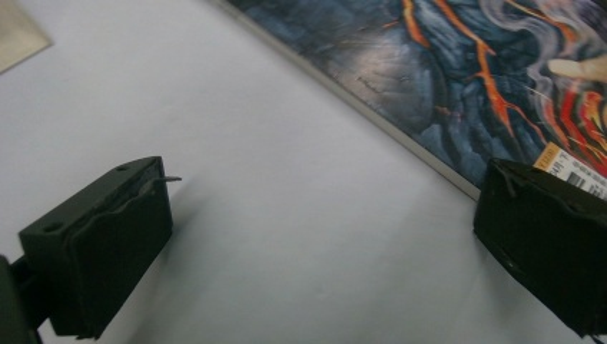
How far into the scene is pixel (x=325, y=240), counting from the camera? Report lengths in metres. 0.093 metres
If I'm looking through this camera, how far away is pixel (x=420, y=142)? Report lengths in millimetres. 104 millimetres
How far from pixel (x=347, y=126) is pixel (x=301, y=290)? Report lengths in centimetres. 5.5 centimetres
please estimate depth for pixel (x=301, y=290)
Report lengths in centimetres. 8.8 centimetres
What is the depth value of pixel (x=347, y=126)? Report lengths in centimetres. 10.7 centimetres
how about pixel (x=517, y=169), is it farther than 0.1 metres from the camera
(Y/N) N
